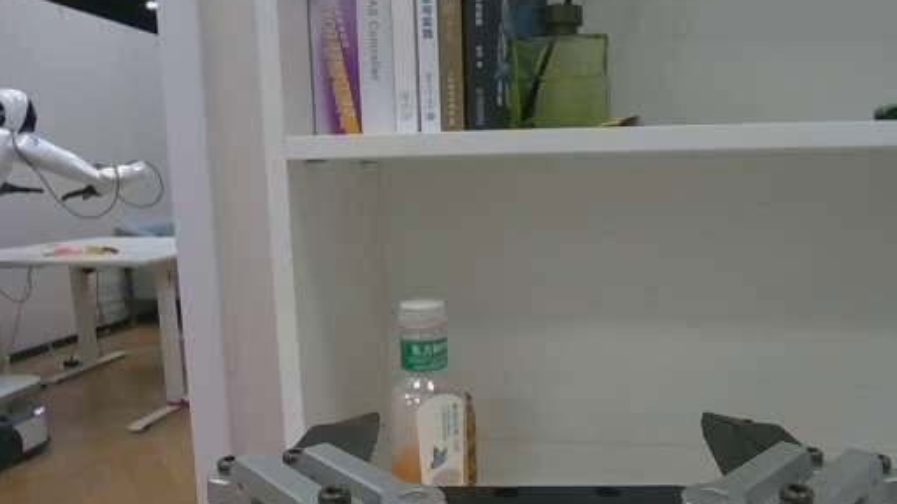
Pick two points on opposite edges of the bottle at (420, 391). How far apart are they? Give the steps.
Physical size ~ 6.0 cm
Opposite edges: (392, 391), (462, 391)
Size in the image = 462 - 392 = 70 px
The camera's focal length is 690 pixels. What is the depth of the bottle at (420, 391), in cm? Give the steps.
Distance from the camera = focal length * physical size / size in the image = 690 * 6.0 / 70 = 59.1 cm
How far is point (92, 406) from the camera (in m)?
3.292
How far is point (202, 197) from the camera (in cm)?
82.6
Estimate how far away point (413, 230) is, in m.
0.796
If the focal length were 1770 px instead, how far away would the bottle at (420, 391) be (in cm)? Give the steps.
Distance from the camera = focal length * physical size / size in the image = 1770 * 6.0 / 70 = 151.7 cm
